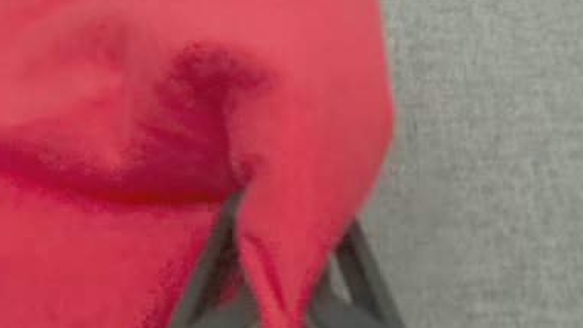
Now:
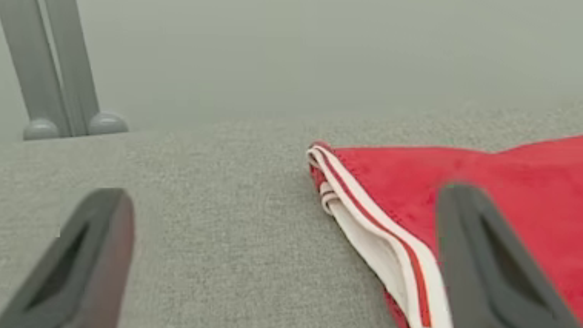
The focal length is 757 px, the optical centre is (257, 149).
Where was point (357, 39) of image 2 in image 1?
out of view
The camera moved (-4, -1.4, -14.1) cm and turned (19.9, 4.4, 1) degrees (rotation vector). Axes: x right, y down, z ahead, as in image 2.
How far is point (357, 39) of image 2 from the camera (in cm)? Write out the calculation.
In image 1: out of view, so can't triangulate
Depth ~ 75.5 cm
